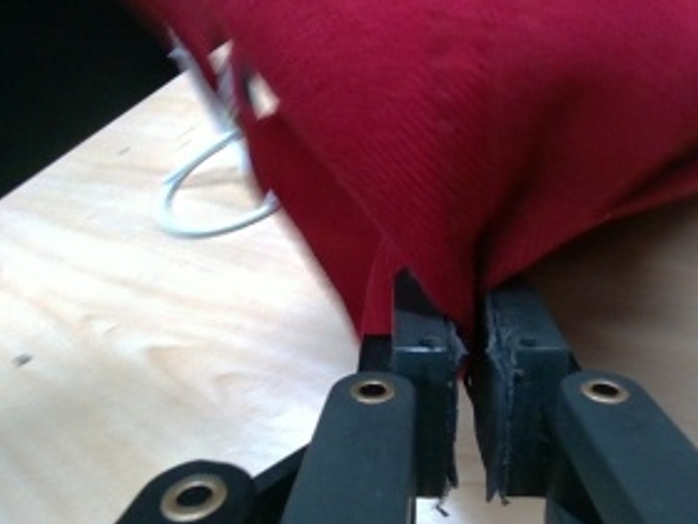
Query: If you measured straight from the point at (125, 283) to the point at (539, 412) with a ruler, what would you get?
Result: Approximately 32.6 cm.
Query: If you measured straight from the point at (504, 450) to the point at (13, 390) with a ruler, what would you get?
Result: Approximately 31.5 cm.
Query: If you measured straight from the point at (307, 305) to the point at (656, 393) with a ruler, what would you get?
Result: Approximately 16.3 cm.
